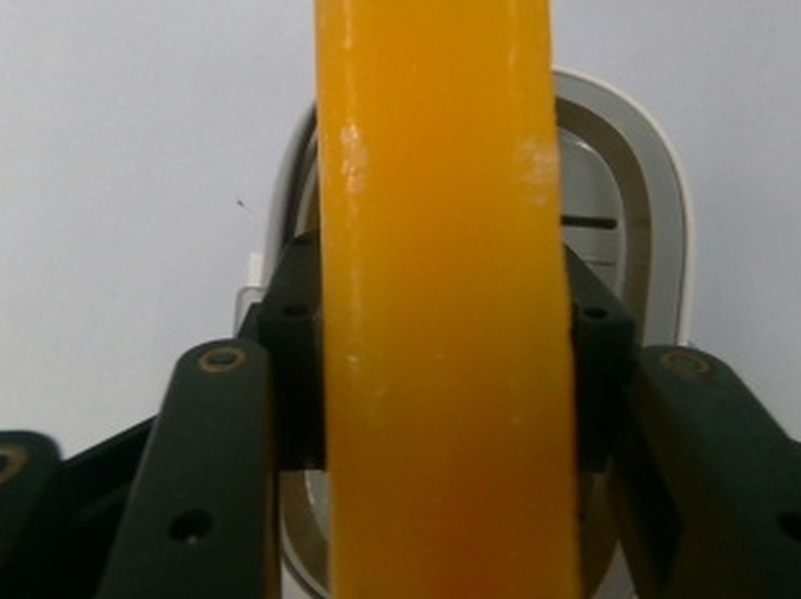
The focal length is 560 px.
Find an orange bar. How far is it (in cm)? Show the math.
Pixel: (448, 357)
Edges: (325, 292), (565, 285)
Size in the image = sqrt((565 - 325)**2 + (292 - 285)**2) = 240 px
Physical size ~ 3.3 cm
Depth = focal length * physical size / size in the image = 560 * 3.3 / 240 = 7.7 cm
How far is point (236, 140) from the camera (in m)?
0.180
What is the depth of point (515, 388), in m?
0.075
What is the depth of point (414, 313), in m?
0.075
